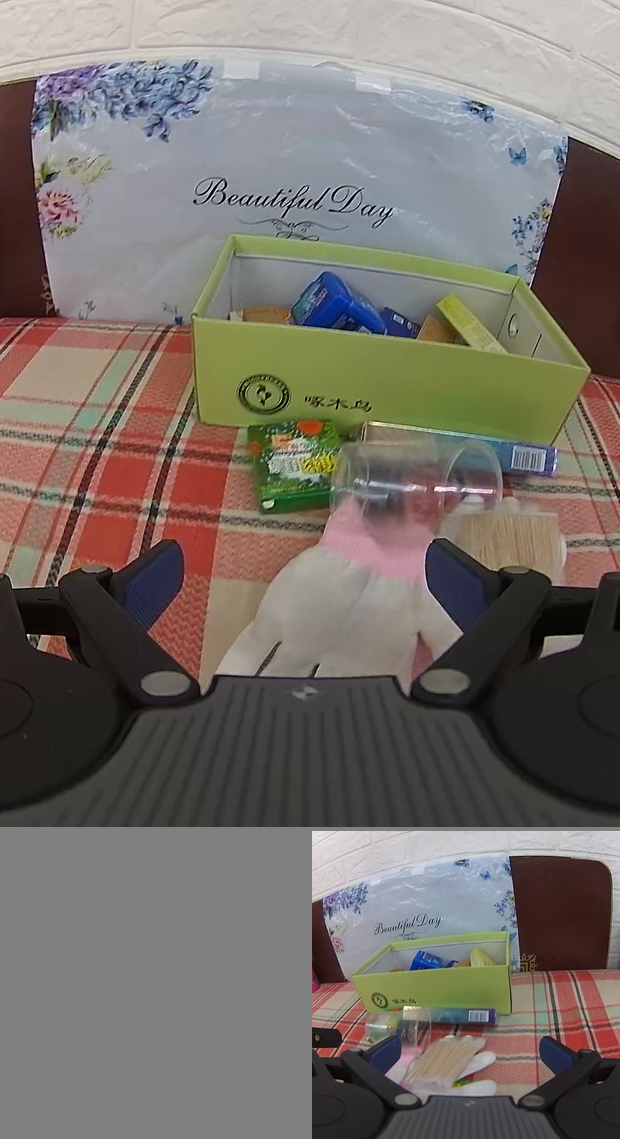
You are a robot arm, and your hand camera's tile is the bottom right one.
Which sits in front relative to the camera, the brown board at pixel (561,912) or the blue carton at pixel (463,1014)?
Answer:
the blue carton
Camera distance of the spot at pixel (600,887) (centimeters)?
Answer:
approximately 34.2 centimeters
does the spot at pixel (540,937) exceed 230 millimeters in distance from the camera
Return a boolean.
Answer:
true
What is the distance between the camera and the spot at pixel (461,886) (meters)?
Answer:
approximately 0.396 meters
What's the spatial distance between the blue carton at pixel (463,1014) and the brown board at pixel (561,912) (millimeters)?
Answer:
approximately 282 millimeters
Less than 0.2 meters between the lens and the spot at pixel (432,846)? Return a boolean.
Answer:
false
